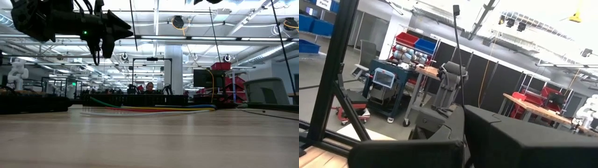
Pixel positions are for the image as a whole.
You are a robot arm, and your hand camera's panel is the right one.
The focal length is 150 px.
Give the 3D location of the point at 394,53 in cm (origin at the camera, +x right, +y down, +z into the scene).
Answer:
(-86.2, -50.6, 238.0)

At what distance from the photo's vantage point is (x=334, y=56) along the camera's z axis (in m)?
0.450

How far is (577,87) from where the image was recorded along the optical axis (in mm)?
4398

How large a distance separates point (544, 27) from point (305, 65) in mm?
5645

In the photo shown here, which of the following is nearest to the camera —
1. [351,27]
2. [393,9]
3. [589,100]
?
[351,27]

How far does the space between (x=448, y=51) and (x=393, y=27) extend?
186.5cm

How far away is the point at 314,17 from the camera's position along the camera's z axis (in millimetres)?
3053

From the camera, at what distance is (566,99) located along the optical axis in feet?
12.353

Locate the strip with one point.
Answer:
(462, 100)

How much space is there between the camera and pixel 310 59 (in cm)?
374.0

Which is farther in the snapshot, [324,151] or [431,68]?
[431,68]

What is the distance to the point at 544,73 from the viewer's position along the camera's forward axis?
462.9cm

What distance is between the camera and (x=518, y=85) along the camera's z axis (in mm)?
4387

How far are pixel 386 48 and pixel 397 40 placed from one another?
92.7cm

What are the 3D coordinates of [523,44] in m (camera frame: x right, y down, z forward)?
(2.175, -1.207, 4.436)

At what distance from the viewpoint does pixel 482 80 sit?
4413 mm

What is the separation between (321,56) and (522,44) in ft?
17.581

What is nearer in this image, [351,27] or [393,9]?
[351,27]
